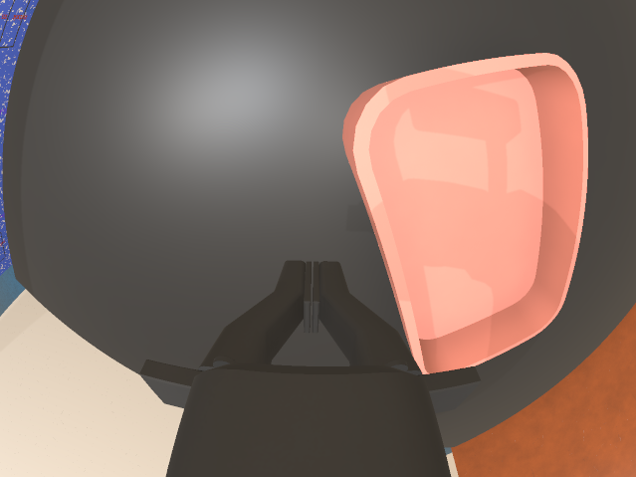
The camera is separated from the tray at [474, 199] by 17 cm.
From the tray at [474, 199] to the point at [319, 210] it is 12 cm.
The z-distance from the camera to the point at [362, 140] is 11 cm.
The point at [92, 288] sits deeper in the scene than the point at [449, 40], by 10 cm.
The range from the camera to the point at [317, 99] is 14 cm.
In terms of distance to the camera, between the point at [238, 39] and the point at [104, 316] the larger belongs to the point at [104, 316].
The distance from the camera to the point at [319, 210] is 18 cm.
